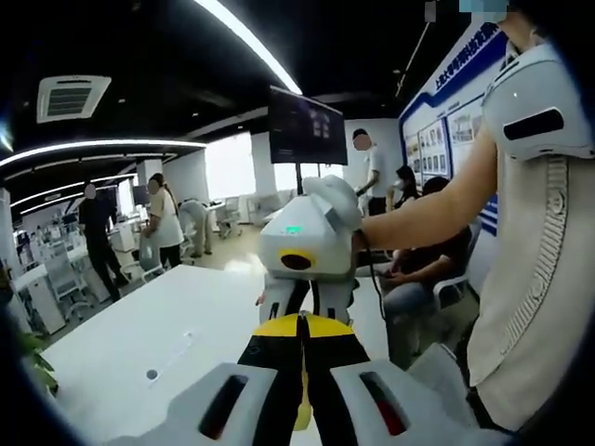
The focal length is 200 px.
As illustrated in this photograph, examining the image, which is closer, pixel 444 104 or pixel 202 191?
pixel 444 104

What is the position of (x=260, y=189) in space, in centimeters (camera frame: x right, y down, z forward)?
(-106.4, -89.4, 505.2)

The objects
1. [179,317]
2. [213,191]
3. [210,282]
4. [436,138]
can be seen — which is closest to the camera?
[179,317]

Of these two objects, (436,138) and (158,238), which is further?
(436,138)

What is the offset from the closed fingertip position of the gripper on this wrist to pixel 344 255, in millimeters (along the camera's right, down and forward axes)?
(36, -25, 23)

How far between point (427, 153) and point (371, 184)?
1422 millimetres

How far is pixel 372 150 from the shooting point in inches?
84.96

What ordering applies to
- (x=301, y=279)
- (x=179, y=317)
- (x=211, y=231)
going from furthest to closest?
(x=211, y=231), (x=179, y=317), (x=301, y=279)

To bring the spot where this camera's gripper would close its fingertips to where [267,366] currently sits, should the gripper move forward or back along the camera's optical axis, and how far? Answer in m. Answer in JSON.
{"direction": "back", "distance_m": 0.063}

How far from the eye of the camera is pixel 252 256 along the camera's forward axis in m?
3.265

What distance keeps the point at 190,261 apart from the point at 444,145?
4.442 meters

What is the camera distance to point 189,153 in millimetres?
5192

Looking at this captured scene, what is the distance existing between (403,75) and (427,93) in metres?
0.540

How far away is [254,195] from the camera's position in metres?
4.972

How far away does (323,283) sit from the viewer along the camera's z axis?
0.173 meters

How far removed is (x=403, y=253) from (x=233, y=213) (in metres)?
4.243

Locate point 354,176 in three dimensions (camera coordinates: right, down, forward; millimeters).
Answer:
(1267, -1116, 4466)

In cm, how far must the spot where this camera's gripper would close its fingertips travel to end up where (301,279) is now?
5.6

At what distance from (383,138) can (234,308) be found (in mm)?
4706

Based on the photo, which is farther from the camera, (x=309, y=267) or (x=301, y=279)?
(x=301, y=279)

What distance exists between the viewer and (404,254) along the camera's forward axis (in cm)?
113.8

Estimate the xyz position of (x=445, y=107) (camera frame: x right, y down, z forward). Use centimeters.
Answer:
(174.2, -139.6, 157.4)

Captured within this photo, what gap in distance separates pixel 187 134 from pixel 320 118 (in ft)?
15.445

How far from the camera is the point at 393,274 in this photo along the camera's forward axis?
109.1 centimetres

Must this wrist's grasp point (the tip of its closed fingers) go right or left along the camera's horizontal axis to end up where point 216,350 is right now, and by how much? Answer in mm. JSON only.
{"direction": "left", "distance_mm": 249}

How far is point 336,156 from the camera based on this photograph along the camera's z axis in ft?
3.550

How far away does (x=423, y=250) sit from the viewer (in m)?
1.031
